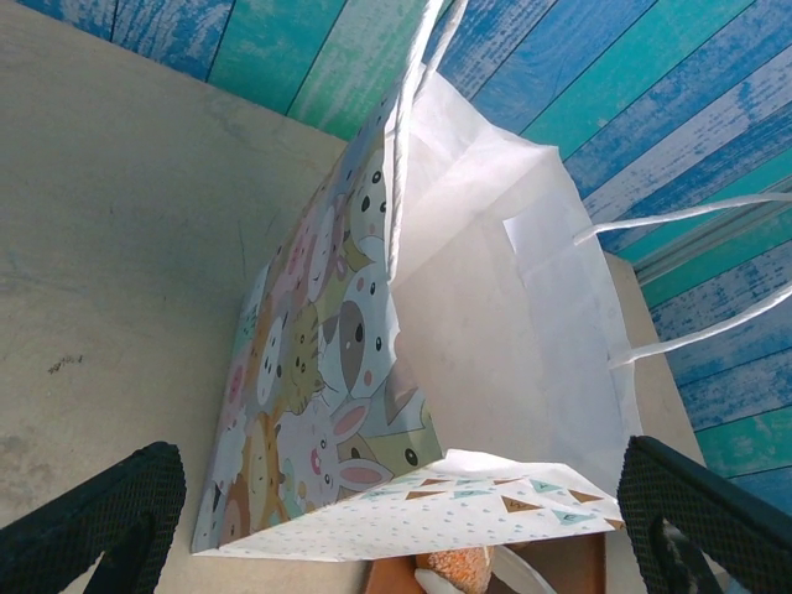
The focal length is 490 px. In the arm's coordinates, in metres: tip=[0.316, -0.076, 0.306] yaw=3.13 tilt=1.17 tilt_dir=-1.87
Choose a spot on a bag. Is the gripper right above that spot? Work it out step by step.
Bag: at (474, 246)
Where the gripper would land: (140, 578)
Gap right in the picture ≈ 0.135 m
Gap up in the picture ≈ 0.200 m
Picture right, in the arm's axes = (cos(yaw), sin(yaw)) = (cos(3.13), sin(3.13)) = (-1.000, 0.012)
Picture up, in the arm's axes = (-sin(yaw), cos(yaw)) = (-0.012, -1.000)
Move = gap right · picture right + gap up · picture up = 0.135 · (-1.000, 0.012) + 0.200 · (-0.012, -1.000) = (-0.137, -0.198) m
Goal = tip + move = (0.316, -0.076) + (-0.137, -0.198) = (0.179, -0.274) m
Length of the move = √((-0.137)² + (-0.198)²) = 0.241 m
Lined up (within 0.02 m)? 0.241 ≥ 0.02, so no
